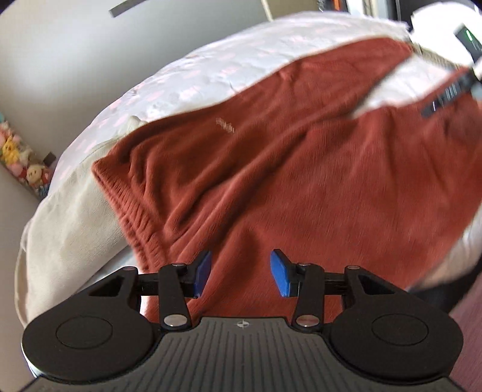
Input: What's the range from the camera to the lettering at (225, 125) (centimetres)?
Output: 38.7 centimetres, roughly.
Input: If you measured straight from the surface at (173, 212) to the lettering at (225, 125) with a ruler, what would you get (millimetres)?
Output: I get 197 millimetres.
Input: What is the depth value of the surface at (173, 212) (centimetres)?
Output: I'd estimate 27.2 centimetres.
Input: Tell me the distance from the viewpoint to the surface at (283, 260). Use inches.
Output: It's 4.8 inches away.
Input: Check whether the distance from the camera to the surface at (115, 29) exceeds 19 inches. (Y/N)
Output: Y
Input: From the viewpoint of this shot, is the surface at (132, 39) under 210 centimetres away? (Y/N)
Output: Y
